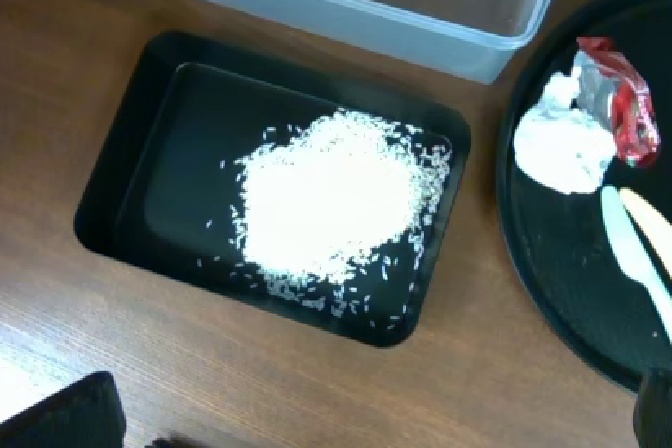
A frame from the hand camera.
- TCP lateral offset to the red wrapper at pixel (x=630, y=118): 18.6 cm to the right
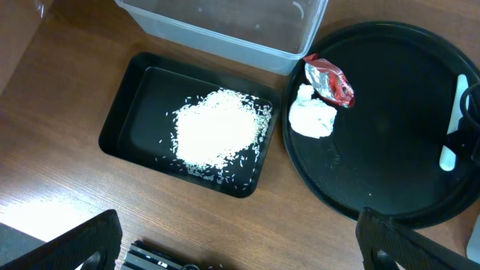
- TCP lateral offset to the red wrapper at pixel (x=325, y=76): 14.3 cm to the right
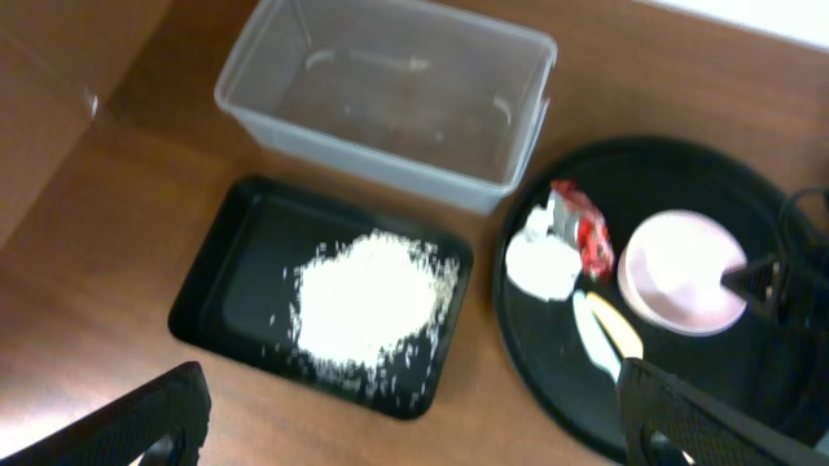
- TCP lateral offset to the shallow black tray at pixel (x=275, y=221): 15.8 cm to the left
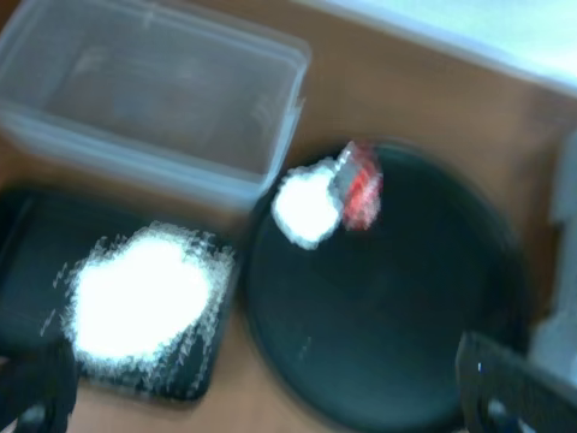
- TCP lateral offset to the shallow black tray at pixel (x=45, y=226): 25.4 cm to the left
